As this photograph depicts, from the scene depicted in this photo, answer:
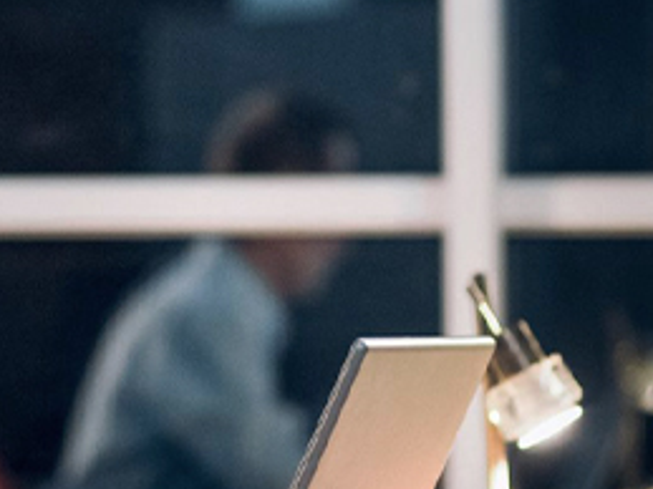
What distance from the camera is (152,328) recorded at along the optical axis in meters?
3.29

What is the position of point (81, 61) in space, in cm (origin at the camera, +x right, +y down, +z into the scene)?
(-37, -28, 326)

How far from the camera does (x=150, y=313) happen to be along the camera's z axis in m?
3.28

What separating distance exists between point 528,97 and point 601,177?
0.19 meters

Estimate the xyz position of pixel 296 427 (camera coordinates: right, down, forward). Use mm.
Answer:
(-47, 278, 3294)

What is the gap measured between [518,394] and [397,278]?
109 centimetres

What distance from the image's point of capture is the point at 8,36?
10.7 ft

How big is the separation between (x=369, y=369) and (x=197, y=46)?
1757mm

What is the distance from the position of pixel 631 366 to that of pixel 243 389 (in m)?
0.58

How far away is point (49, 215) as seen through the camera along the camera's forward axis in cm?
312

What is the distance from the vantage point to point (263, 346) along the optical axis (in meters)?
3.28

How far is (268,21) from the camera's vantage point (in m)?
3.27

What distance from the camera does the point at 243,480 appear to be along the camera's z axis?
331 cm

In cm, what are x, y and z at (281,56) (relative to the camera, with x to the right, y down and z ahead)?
(-7, -29, 326)

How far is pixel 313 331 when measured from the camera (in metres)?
3.27

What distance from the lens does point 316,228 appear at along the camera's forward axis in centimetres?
310

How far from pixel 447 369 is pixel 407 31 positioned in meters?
1.57
